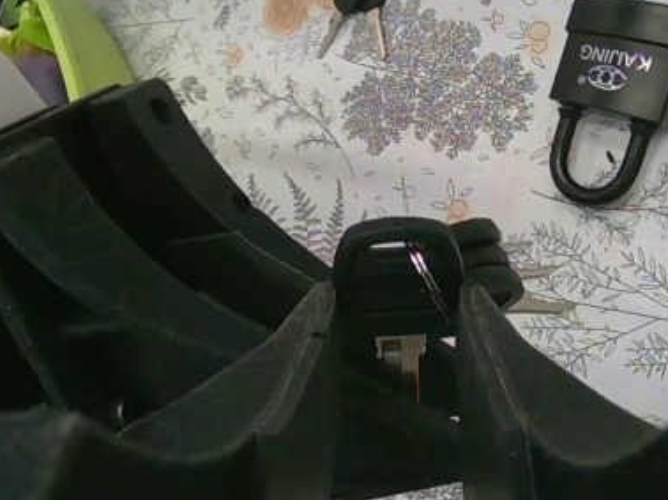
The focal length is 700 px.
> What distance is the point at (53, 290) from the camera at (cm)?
15 centimeters
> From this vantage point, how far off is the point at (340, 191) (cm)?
40 centimeters
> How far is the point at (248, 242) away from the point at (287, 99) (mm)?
273 millimeters
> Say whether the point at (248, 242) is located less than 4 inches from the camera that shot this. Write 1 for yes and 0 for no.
0
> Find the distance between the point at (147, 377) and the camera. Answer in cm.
16 centimeters
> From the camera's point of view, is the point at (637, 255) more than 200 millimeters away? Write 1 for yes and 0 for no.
1
